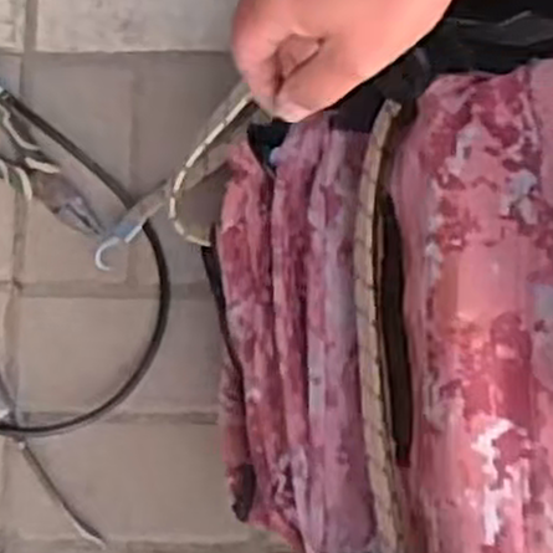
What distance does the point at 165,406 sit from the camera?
791 millimetres

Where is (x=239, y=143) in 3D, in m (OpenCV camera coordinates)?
(-0.027, -0.098, 0.703)

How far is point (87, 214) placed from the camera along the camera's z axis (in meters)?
0.78

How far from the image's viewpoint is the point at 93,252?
0.78 metres

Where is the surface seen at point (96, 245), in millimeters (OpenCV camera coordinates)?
(-147, -25, 779)

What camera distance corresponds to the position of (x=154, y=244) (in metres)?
0.79

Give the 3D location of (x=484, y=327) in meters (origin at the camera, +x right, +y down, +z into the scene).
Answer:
(0.110, 0.025, 0.550)

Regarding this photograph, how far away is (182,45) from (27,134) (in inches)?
6.21

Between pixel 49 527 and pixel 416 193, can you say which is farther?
pixel 49 527

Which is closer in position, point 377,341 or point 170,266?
point 377,341

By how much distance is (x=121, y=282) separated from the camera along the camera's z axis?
78.8 centimetres

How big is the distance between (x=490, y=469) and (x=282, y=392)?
0.580 ft

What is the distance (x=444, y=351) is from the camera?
0.55 meters

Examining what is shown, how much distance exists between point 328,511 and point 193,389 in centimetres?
19.5

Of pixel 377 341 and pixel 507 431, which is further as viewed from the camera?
pixel 377 341

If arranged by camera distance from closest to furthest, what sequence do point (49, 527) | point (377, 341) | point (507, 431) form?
point (507, 431)
point (377, 341)
point (49, 527)

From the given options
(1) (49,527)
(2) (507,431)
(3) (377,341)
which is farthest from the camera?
(1) (49,527)

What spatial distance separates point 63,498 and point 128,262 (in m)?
0.19

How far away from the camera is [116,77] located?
0.81 metres

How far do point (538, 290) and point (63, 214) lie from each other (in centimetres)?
39.3

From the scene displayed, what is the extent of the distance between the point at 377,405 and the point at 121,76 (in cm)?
36.8

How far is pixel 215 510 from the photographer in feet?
2.58

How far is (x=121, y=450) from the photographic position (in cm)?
78.3
